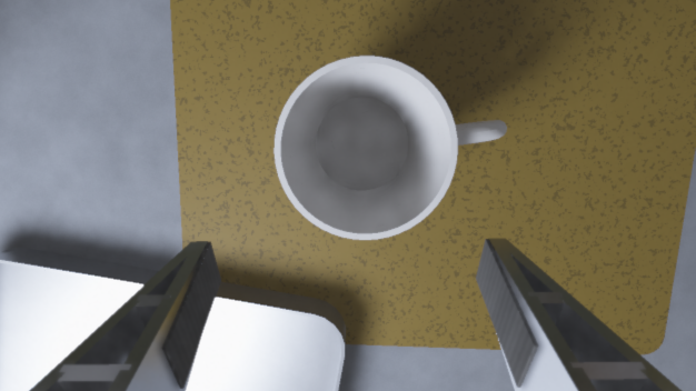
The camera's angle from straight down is 9°.
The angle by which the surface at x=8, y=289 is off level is 0°.
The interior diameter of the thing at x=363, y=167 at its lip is 85 mm.
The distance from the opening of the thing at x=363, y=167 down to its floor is 95 mm.
